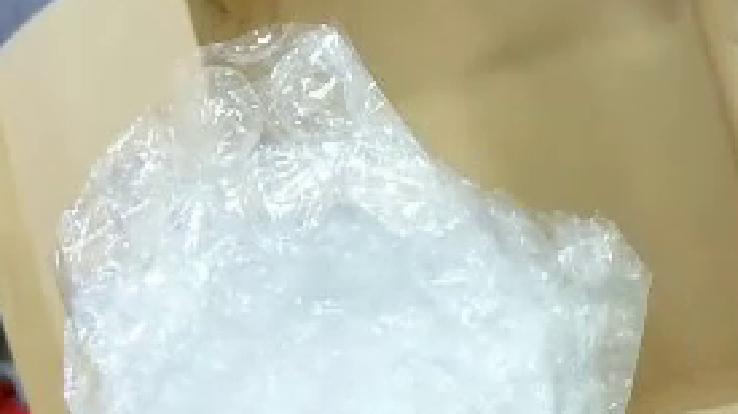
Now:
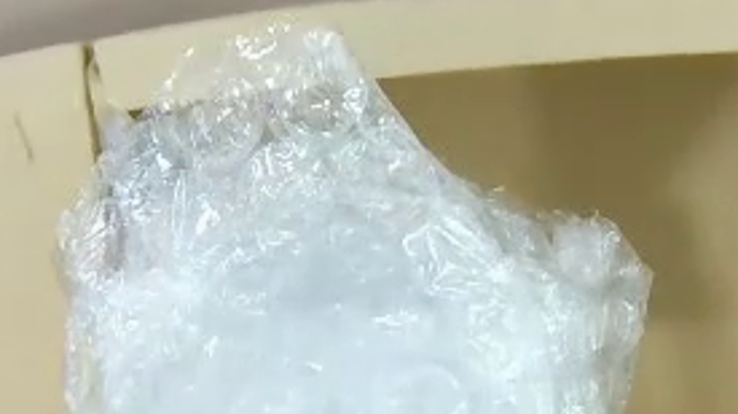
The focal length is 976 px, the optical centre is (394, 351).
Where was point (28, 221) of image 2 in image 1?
[152, 9]
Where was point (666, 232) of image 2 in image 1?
out of view
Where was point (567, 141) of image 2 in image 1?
out of view
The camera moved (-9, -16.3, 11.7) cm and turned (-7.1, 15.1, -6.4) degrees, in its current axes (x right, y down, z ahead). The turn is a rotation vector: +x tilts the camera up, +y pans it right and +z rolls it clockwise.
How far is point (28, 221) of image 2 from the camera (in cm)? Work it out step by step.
Match in image 1: (152, 9)
Lens distortion: too large to triangulate
Depth by eye ≈ 18.8 cm
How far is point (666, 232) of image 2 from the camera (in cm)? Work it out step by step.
Match in image 1: out of view, so can't triangulate
Depth by eye ≈ 25.7 cm
